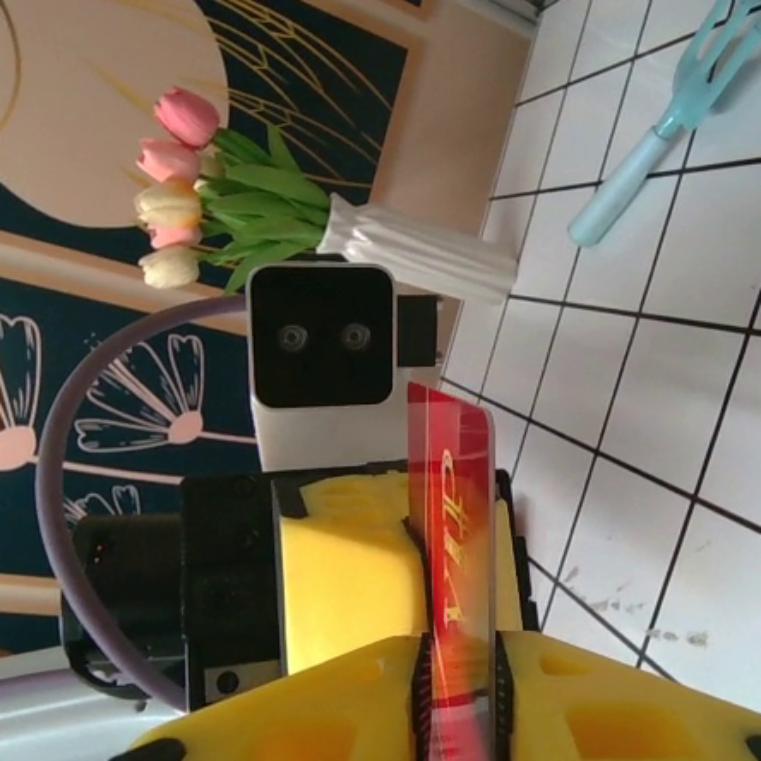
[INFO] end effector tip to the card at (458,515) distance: 22 mm
